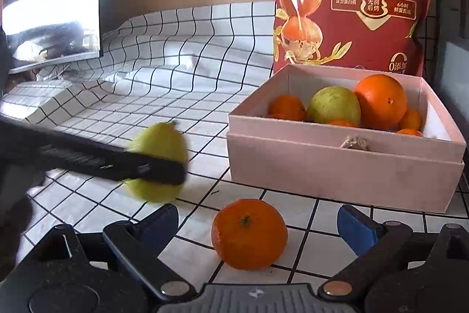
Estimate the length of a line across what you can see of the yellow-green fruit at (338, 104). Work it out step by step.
Actual size ≈ 5.6 cm
Endpoints: (309, 103), (359, 106)
Size in pixels = sqrt((359 - 309)^2 + (106 - 103)^2) = 50 px
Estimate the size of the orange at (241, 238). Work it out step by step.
Actual size ≈ 4.5 cm
Endpoints: (216, 251), (282, 218)
Size in pixels = sqrt((282 - 216)^2 + (251 - 218)^2) = 74 px
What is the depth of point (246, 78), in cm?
49.8
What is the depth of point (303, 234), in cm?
19.3
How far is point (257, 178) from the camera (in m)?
0.247
